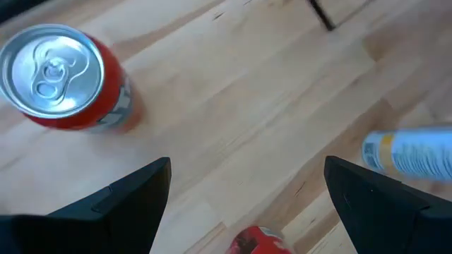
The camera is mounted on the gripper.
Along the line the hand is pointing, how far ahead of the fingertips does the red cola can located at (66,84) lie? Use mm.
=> 35 mm
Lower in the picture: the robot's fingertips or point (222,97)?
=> The robot's fingertips
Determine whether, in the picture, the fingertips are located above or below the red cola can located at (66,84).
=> Below
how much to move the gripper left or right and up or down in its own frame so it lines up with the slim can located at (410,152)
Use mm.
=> 185 mm to the right / 51 mm down
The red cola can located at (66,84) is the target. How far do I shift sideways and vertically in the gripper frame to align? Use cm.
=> 10.3 cm to the left / 3.5 cm up
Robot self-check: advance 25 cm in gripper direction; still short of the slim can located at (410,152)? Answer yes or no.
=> No
